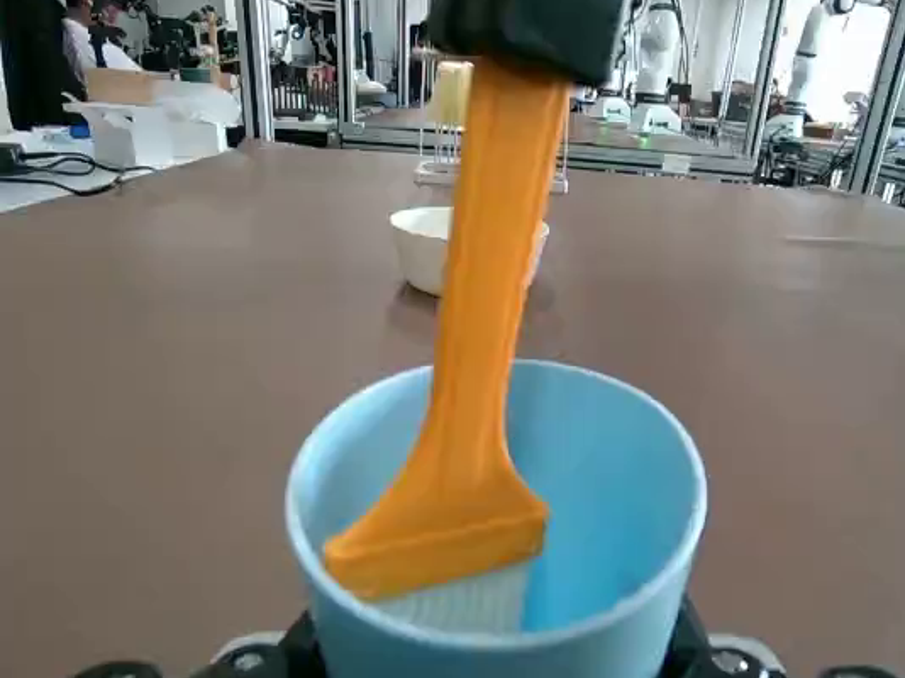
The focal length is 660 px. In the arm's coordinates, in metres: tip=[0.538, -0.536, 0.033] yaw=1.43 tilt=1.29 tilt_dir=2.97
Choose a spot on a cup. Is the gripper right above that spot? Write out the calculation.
Cup: at (585, 527)
Going straight down, the gripper lands at: (510, 588)
Gap right in the image ≈ 0.015 m
Gap up in the image ≈ -0.007 m (measured in the arm's xy plane; from this camera angle, the point appears above the landing spot)
Image right, in the arm's axes = (cos(yaw), sin(yaw)) = (cos(1.43), sin(1.43)) = (0.140, 0.990)
Image up, in the arm's axes = (-sin(yaw), cos(yaw)) = (-0.990, 0.140)
Move = gap right * image right + gap up * image up = 0.015 * (0.140, 0.990) + (-0.007) * (-0.990, 0.140) = (0.009, 0.014) m
New position = tip + move = (0.538, -0.536) + (0.009, 0.014) = (0.547, -0.522) m
Distance to move = sqrt(0.009^2 + 0.014^2) = 0.017 m
Lined up (within 0.02 m)? 0.017 < 0.02, so yes
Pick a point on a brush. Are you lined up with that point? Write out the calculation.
Brush: at (477, 385)
Going straight down, the gripper lands at: (510, 588)
Gap right in the image ≈ -0.006 m
Gap up in the image ≈ -0.033 m (measured in the arm's xy plane; from this camera angle, the point appears above the landing spot)
Image right, in the arm's axes = (cos(yaw), sin(yaw)) = (cos(1.43), sin(1.43)) = (0.140, 0.990)
Image up, in the arm's axes = (-sin(yaw), cos(yaw)) = (-0.990, 0.140)
Move = gap right * image right + gap up * image up = -0.006 * (0.140, 0.990) + (-0.033) * (-0.990, 0.140) = (0.032, -0.011) m
New position = tip + move = (0.538, -0.536) + (0.032, -0.011) = (0.570, -0.547) m
Distance to move = sqrt(0.032^2 + (-0.011)^2) = 0.034 m
Lined up (within 0.02 m)? 0.034 >= 0.02, so no
